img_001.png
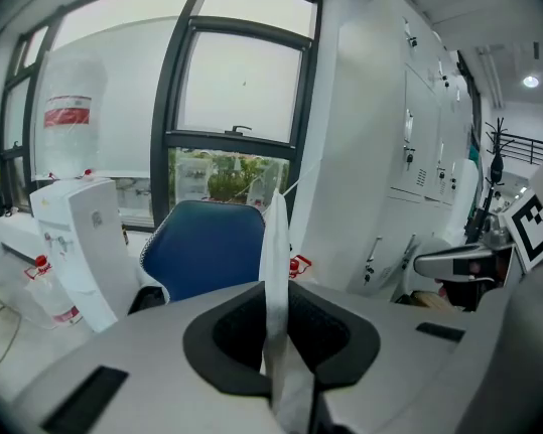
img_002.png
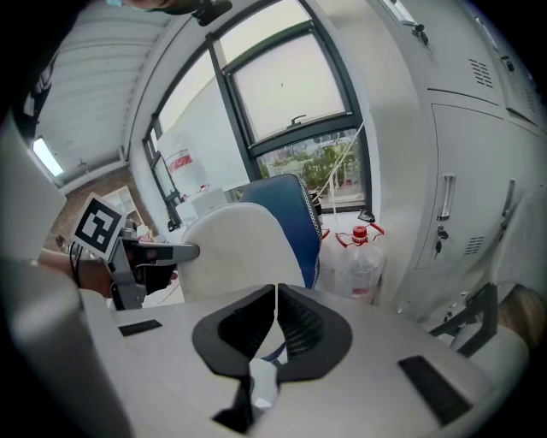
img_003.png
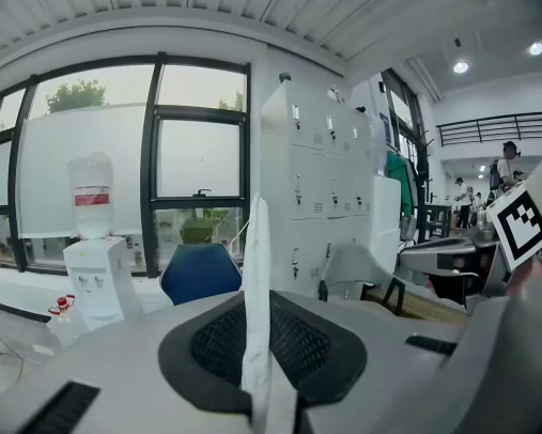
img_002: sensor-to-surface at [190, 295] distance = 191 mm
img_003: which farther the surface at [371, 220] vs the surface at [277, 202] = the surface at [371, 220]
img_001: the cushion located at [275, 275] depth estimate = 96 mm
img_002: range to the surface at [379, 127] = 400 mm
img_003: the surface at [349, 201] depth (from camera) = 1240 mm
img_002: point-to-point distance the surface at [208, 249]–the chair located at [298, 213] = 316 mm
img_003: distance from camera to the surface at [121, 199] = 1127 mm
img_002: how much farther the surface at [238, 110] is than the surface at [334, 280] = 309 mm
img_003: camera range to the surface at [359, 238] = 1367 mm
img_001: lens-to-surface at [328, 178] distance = 737 mm
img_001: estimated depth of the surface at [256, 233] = 511 mm
